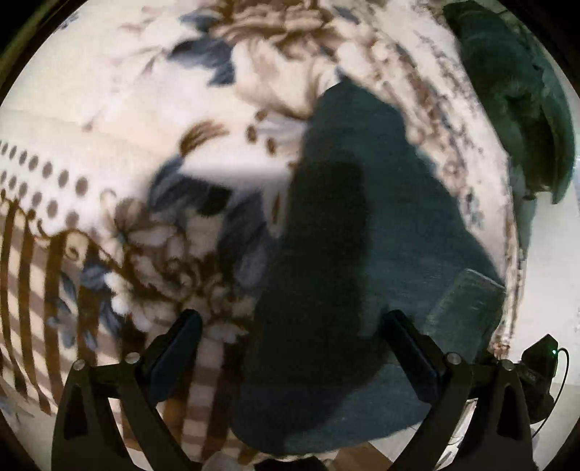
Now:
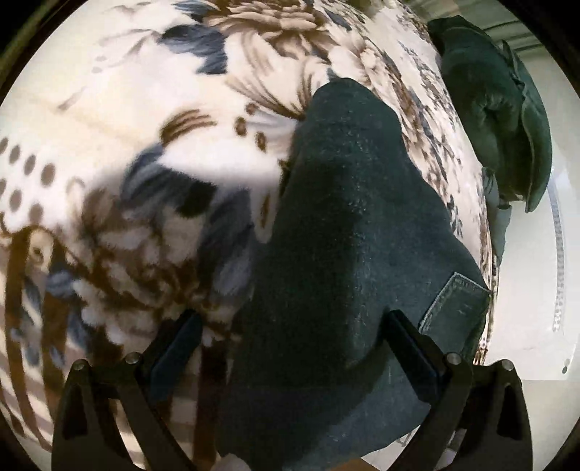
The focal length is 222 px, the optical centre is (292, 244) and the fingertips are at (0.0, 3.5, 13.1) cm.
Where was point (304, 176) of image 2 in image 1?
[310, 176]
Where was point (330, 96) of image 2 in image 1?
[334, 100]
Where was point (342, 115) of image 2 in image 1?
[345, 118]
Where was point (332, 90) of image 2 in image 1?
[336, 93]
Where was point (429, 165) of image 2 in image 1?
[447, 156]
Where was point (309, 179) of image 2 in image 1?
[314, 180]
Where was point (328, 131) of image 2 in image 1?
[332, 136]
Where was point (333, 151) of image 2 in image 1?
[337, 155]
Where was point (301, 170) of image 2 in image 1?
[308, 171]
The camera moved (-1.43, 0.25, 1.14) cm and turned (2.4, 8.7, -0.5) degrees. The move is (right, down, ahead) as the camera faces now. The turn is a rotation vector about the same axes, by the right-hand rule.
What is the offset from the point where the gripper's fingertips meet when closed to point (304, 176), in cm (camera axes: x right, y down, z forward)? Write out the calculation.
In image 1: (310, 176)
Lens distortion: small
Corrected for the turn = (310, 176) rotated by (-2.4, -8.7, 0.5) degrees = (277, 186)
Shift in x = 277 - 304 = -27 px
Pixels from centre = 277 - 292 = -15 px
Depth = (focal length · move right - pixels from centre · move ahead) / shift = (222 · (-1.43) - (-15) · 1.14) / (-27) = (-317.46 - (-17.1)) / (-27) = -300.36 / (-27) = 11.1 cm
Right of the camera = (x - centre x) · depth / focal length = (304 - 292) · 11.1 / 222 = 0.6 cm
Down from the camera = (y - centre y) · depth / focal length = (176 - 244) · 11.1 / 222 = -3.4 cm
From the fingertips = (right, down, depth) - fingertips = (0.6, -3.4, 11.1) - (0.0, 3.5, 13.1) = (0.6, -6.9, -2.0) cm
Is that point where the fingertips would close? no
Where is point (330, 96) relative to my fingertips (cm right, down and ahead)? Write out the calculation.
In image 1: (334, 100)
Lens distortion: too large to triangulate
Estimated depth ≈ 12.8 cm
Right of the camera ≈ 2.6 cm
Down from the camera ≈ -10.3 cm
From the fingertips = (right, down, depth) - fingertips = (2.6, -10.3, 12.8) - (0.0, 3.5, 13.1) = (2.6, -13.8, -0.3) cm
Is that point where the fingertips would close? no
